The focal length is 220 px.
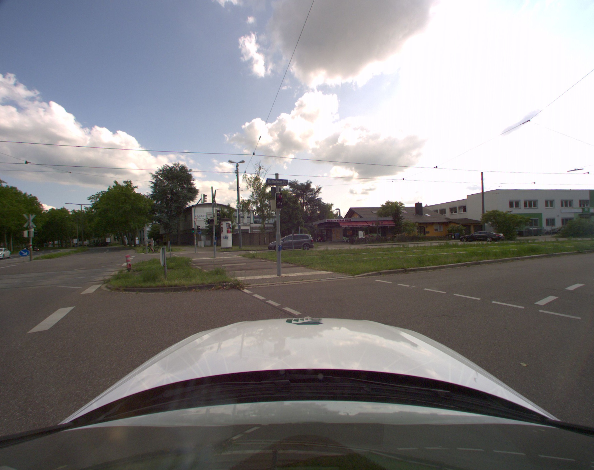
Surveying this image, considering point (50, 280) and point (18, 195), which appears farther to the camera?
point (18, 195)

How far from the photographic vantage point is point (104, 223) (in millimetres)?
54734

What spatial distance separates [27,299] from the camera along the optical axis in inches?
231

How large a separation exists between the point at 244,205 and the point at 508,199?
51.0 meters

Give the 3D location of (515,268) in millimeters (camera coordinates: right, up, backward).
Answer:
(7965, -1283, -8242)

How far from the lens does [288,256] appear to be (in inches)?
616

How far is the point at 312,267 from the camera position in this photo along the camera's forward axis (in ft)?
31.9

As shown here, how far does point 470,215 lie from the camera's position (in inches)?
1961

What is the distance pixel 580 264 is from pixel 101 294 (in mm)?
16662

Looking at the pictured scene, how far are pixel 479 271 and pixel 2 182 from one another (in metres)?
57.7

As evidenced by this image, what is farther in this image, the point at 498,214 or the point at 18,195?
the point at 18,195

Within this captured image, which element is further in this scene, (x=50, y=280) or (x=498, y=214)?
(x=498, y=214)

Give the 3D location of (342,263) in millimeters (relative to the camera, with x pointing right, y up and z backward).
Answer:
(1938, -1364, -10367)

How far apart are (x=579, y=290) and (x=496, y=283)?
1.54m

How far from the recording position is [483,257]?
10.3m

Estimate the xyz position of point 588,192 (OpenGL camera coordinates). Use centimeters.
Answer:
(6227, 886, -4811)

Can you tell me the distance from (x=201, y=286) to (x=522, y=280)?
30.4 feet

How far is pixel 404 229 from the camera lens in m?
38.0

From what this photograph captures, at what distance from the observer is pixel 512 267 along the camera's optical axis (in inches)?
333

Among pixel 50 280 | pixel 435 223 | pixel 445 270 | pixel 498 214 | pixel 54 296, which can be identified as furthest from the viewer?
pixel 435 223

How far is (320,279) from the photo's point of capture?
7215mm

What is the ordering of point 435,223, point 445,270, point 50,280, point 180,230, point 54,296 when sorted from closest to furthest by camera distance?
point 54,296 → point 445,270 → point 50,280 → point 435,223 → point 180,230

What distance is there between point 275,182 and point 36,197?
95.7 metres
